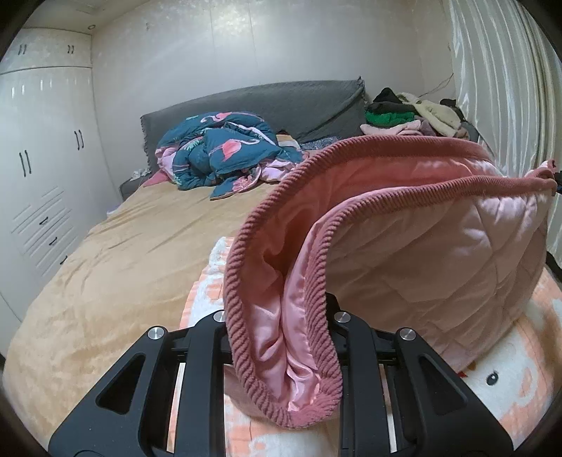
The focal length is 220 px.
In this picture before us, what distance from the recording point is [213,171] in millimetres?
1051

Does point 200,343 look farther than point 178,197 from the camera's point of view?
No

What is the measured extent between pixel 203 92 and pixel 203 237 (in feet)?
5.766

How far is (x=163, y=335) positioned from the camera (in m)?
0.068

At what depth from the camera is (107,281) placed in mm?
516

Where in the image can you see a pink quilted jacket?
(422, 246)

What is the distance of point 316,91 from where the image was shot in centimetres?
168.2

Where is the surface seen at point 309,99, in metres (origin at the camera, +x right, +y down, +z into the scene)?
(0.261, -1.118, 1.695)

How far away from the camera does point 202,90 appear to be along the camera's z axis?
1722 millimetres

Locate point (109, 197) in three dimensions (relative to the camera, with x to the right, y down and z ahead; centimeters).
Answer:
(-206.3, -32.3, 199.0)

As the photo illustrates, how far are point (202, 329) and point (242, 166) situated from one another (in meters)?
1.027

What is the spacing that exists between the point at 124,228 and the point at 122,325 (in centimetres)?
65.6

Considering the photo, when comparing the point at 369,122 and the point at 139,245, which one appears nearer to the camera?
the point at 139,245

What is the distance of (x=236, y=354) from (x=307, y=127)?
1933 millimetres

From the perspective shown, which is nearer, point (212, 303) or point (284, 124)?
point (212, 303)

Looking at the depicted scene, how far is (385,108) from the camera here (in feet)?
4.670

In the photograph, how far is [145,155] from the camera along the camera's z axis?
6.391 feet

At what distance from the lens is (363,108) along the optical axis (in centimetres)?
170.3
